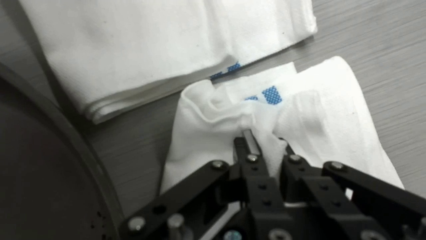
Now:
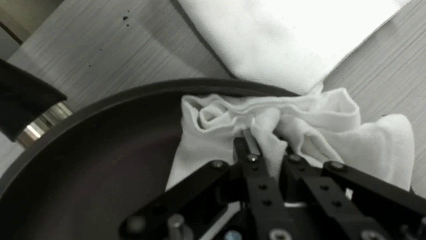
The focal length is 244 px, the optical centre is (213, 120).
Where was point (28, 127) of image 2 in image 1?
out of view
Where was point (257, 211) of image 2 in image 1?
on the gripper
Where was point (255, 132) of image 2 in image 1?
moved
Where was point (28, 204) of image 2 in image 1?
out of view
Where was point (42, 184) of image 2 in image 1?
out of view
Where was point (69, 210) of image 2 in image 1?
out of view
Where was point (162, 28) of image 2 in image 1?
out of view
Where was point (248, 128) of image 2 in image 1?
moved
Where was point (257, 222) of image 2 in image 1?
on the gripper
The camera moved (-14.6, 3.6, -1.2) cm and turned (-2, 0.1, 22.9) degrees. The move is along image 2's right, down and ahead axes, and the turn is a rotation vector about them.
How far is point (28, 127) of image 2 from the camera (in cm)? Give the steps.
Match in image 1: out of view, so can't triangulate
Estimated depth ≈ 15.4 cm
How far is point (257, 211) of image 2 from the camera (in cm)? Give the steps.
Match in image 1: it moves with the camera, so can't triangulate
Estimated depth ≈ 8.4 cm
